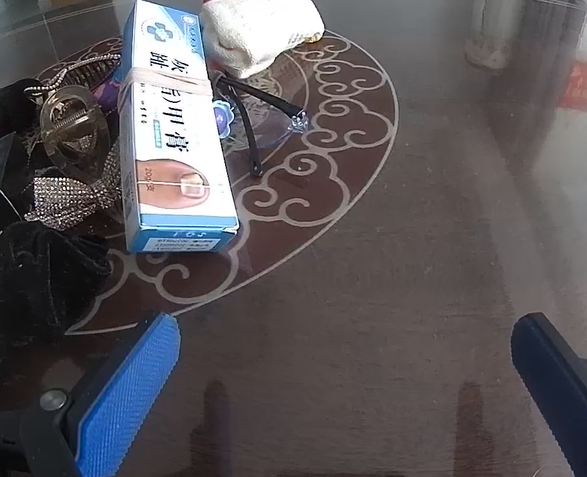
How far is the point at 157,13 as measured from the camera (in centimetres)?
19.1

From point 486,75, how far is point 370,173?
146 millimetres

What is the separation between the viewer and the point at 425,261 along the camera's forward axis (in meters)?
0.158

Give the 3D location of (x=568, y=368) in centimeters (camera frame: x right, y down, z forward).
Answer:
(6.0, 3.1, 7.0)

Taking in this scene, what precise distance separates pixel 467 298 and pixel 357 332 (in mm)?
46

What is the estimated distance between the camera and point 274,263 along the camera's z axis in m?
0.164

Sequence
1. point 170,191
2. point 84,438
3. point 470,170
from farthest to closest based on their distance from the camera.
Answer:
point 470,170 → point 170,191 → point 84,438

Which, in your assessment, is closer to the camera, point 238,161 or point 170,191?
point 170,191

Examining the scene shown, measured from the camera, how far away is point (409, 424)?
11.8cm

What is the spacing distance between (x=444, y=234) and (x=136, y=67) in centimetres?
16.0

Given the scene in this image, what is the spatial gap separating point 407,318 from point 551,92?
0.718 feet

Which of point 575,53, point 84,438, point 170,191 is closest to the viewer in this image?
point 84,438

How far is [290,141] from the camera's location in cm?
21.1

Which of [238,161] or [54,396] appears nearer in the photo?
[54,396]

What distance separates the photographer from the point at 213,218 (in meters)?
0.149

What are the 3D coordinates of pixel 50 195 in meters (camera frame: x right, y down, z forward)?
(-0.119, -0.018, 0.165)

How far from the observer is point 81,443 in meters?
0.059

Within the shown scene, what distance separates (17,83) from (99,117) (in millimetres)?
150

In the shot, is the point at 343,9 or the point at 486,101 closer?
the point at 486,101

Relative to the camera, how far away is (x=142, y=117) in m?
0.151

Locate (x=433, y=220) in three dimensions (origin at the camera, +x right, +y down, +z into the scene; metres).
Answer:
(0.063, -0.007, 0.171)

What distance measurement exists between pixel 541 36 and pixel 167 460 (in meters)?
0.436

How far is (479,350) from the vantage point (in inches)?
5.16
